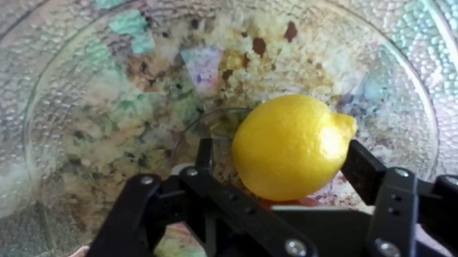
the depth at the yellow lemon located at 289,146 in metres? Answer: Approx. 0.134 m
The yellow lemon located at 289,146: how wide in metres? Answer: Approx. 0.060 m
